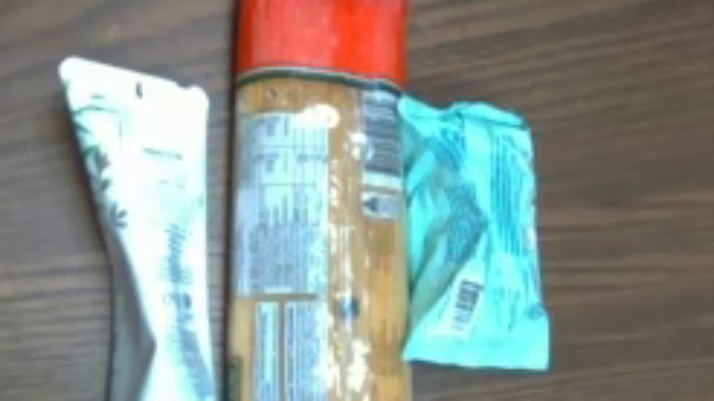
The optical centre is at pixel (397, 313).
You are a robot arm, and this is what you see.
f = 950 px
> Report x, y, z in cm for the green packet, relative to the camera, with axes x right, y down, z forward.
(3.9, -0.3, 43.8)
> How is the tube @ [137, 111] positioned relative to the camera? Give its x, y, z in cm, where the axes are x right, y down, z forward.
(-10.9, -8.5, 39.8)
